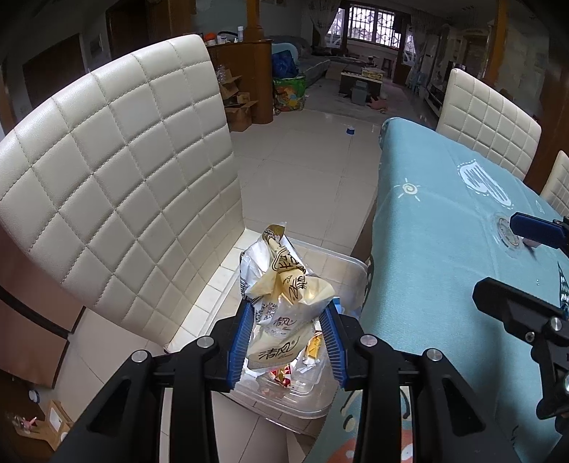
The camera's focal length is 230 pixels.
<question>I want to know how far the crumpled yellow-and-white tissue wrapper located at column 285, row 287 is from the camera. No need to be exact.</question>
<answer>about 4 in</answer>
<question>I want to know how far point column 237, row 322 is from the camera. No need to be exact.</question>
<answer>about 4 in</answer>
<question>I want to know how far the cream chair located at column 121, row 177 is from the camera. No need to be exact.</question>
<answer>about 9 in</answer>
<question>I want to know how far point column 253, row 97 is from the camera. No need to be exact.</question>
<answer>about 72 in</answer>
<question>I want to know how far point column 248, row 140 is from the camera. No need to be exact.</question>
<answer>about 73 in</answer>
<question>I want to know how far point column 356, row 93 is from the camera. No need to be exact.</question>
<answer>about 98 in</answer>
